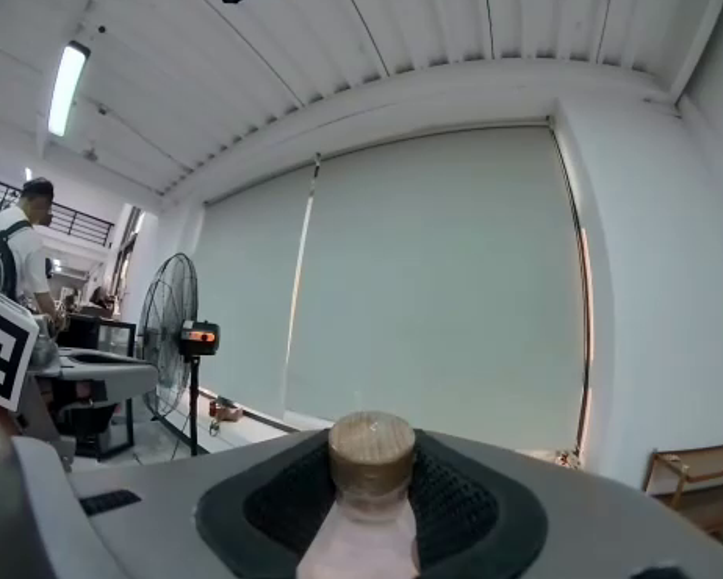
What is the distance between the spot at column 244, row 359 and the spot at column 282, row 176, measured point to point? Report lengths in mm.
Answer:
approximately 1674 mm
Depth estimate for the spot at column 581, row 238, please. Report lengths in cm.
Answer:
approximately 97.9 cm
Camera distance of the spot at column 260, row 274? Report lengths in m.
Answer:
approximately 1.884 m
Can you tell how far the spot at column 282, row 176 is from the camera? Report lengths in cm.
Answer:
approximately 210.6 cm
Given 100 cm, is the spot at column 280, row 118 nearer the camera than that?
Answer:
no
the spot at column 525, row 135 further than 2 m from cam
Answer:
no
